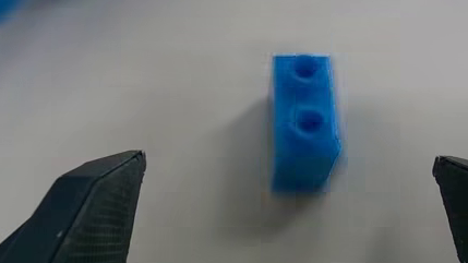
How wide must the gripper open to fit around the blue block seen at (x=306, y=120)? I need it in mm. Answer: About 15 mm across.
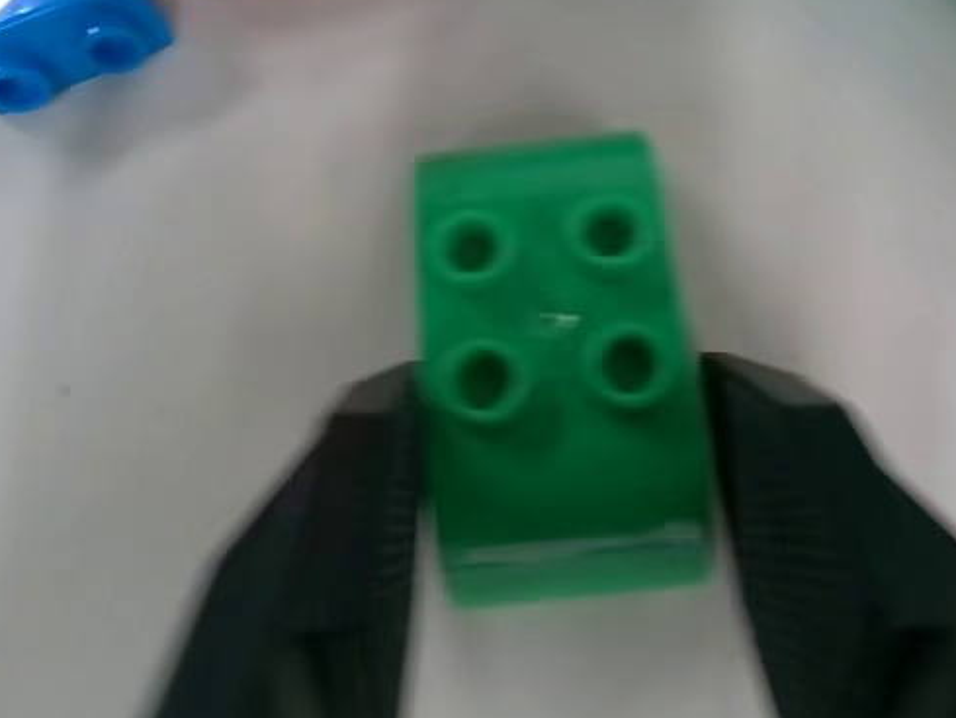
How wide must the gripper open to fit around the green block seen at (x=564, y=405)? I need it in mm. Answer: About 31 mm across.
